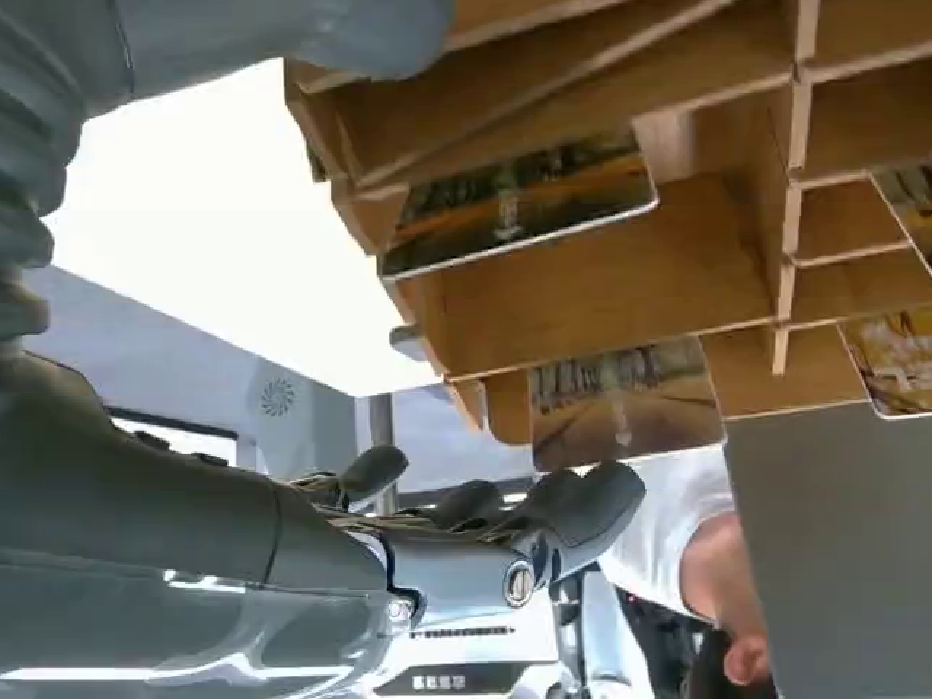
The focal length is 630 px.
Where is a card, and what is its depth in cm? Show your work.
Position in the image: (573, 188)
Edges: (391, 239), (645, 166)
Span in the image = sqrt((645 - 391)**2 + (239 - 166)**2) = 264 px
Physical span ~ 5.4 cm
Depth = focal length * physical span / span in the image = 630 * 5.4 / 264 = 12.9 cm
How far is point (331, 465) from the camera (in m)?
1.410
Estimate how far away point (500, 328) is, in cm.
20.4
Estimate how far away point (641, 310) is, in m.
0.192
